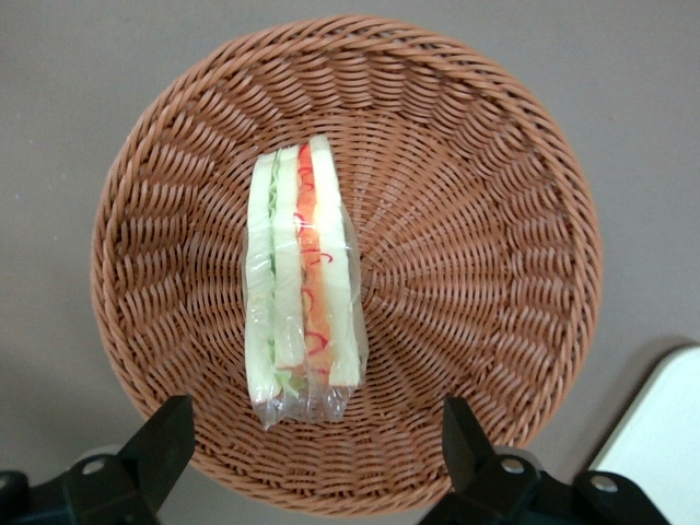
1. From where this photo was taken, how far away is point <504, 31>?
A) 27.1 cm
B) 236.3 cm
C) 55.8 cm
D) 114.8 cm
A
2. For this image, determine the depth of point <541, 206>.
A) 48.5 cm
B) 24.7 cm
B
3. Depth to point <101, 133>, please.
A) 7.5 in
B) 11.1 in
B
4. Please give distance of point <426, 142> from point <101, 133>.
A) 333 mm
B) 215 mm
B
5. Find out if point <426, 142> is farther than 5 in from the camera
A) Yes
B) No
A
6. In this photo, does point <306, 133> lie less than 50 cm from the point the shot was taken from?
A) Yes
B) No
A
